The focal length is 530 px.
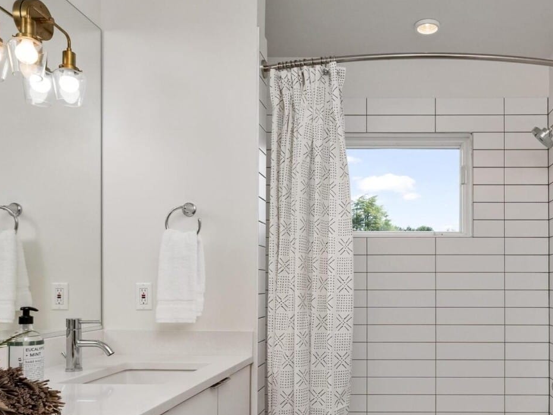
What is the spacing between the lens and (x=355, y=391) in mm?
2909

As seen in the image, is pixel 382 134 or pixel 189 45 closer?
pixel 189 45

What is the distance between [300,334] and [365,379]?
958mm

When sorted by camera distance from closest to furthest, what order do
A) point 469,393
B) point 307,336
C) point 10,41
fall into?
point 10,41 < point 307,336 < point 469,393

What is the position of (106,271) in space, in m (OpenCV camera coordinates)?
(-0.68, 0.27, 2.32)

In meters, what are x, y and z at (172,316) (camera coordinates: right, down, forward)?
(-0.39, 0.43, 2.12)

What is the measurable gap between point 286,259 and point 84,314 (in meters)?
0.81

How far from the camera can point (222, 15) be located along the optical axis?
236 centimetres

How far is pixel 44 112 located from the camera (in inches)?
82.7

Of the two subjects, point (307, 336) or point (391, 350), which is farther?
point (391, 350)

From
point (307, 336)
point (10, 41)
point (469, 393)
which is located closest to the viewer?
point (10, 41)

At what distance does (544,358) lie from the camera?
108 inches

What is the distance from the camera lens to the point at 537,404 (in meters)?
2.72

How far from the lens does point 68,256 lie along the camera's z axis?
2.12 metres

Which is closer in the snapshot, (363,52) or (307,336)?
(307,336)

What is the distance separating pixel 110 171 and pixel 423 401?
201 centimetres

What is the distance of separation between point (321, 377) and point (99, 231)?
109 cm

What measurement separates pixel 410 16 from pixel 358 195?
1.02 m

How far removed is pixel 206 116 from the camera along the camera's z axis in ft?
7.57

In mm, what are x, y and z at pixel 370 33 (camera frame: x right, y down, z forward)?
(497, -888, 2804)

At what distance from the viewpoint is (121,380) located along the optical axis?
2.03m

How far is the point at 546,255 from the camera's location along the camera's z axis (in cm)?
282

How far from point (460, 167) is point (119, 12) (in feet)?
6.28
